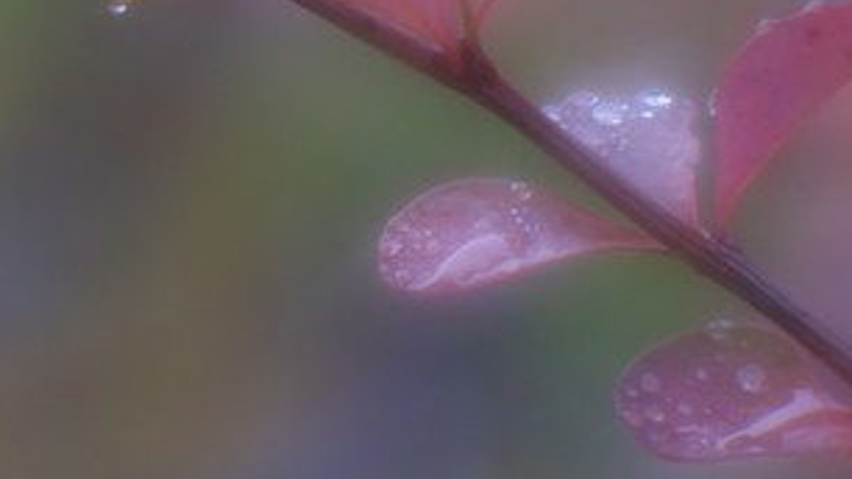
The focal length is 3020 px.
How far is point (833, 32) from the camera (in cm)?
15.2
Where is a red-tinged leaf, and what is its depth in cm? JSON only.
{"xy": [488, 238], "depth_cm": 15.2}
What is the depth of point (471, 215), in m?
0.156
